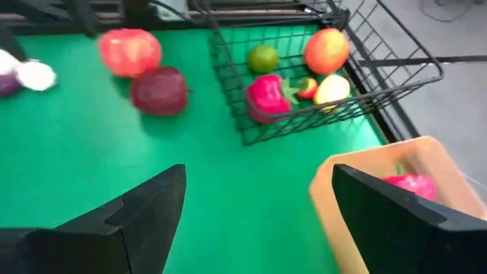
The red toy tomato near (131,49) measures 0.081 metres across.
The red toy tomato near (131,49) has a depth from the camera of 0.333 metres.
